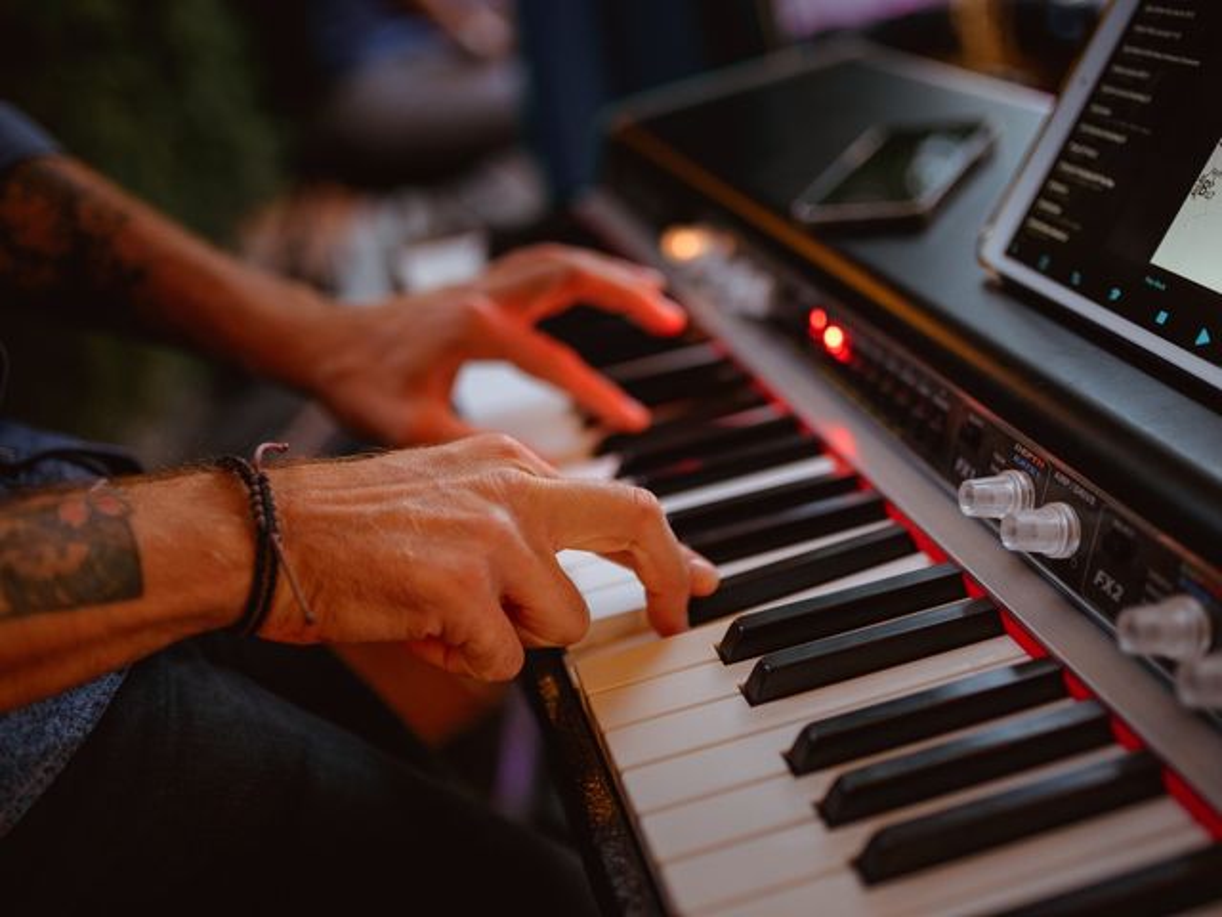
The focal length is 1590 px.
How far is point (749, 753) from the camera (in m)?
0.481
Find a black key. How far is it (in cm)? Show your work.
Position in the image: (1011, 816)
Edges: (854, 866), (1159, 770)
Apparent span = √((1159 - 854)² + (866 - 770)²) = 320 px
Actual span ≈ 8.9 cm
Depth = focal length × actual span / apparent span = 1590 × 8.9 / 320 = 44.2 cm
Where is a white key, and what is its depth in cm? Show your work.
Position in the image: (814, 843)
Edges: (669, 893), (1119, 751)
Apparent span = √((1119 - 669)² + (893 - 751)²) = 472 px
Actual span ≈ 13.3 cm
Depth = focal length × actual span / apparent span = 1590 × 13.3 / 472 = 44.8 cm
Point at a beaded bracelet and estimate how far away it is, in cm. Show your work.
Position in the image: (264, 541)
Edges: (254, 451), (256, 633)
Apparent span = √((256 - 254)² + (633 - 451)²) = 182 px
Actual span ≈ 5.7 cm
Depth = focal length × actual span / apparent span = 1590 × 5.7 / 182 = 49.8 cm
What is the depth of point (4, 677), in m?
0.471
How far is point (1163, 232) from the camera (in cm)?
50.6
